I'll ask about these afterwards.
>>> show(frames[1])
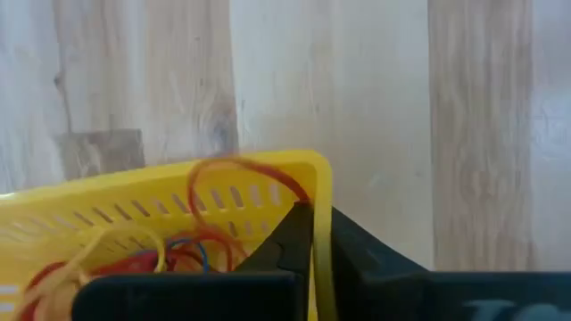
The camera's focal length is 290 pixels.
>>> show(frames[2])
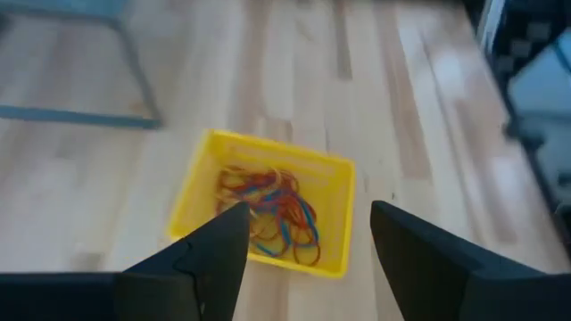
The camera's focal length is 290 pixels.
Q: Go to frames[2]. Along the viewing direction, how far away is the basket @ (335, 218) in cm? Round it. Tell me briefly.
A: Maybe 30 cm.
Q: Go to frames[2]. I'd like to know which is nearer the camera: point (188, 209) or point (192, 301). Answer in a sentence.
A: Point (192, 301) is in front.
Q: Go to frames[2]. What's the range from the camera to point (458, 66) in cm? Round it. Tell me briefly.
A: 46 cm or so.
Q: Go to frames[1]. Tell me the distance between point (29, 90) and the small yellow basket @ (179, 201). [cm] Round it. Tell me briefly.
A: ~8 cm
